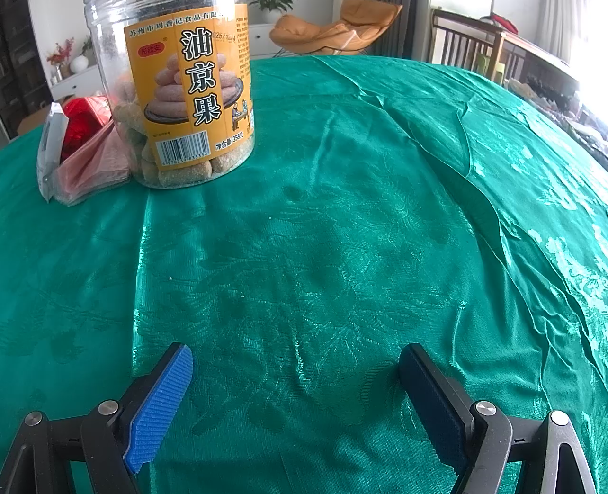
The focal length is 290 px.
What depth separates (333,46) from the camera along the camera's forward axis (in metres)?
1.461

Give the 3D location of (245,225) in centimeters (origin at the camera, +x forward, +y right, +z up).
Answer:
(16.0, -3.2, 1.2)

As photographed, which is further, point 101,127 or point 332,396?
point 101,127

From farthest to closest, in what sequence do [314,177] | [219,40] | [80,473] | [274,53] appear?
[274,53]
[314,177]
[219,40]
[80,473]

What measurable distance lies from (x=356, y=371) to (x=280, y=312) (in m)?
0.041

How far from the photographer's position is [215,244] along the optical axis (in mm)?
151

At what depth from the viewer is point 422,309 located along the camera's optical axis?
4.93 inches

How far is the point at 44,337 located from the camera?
0.354 feet

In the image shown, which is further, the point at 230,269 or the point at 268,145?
the point at 268,145

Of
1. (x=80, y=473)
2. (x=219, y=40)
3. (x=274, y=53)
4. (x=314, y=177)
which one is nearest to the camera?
(x=80, y=473)

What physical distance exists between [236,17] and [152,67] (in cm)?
5.8

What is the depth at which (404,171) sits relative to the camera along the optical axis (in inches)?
7.83

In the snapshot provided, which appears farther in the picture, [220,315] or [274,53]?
[274,53]

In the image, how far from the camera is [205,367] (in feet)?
0.350

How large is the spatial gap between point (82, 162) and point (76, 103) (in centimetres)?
9.1

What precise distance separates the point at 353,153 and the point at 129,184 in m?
0.170

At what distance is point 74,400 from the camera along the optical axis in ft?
0.292

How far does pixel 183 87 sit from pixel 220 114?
3.1cm

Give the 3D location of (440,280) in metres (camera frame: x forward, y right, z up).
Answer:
(0.136, 0.069, -0.016)

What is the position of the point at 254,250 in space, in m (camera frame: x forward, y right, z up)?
(0.148, -0.025, -0.002)

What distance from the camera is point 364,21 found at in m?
1.616

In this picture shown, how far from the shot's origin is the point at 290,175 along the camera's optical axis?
19.2 cm

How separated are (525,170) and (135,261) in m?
0.337
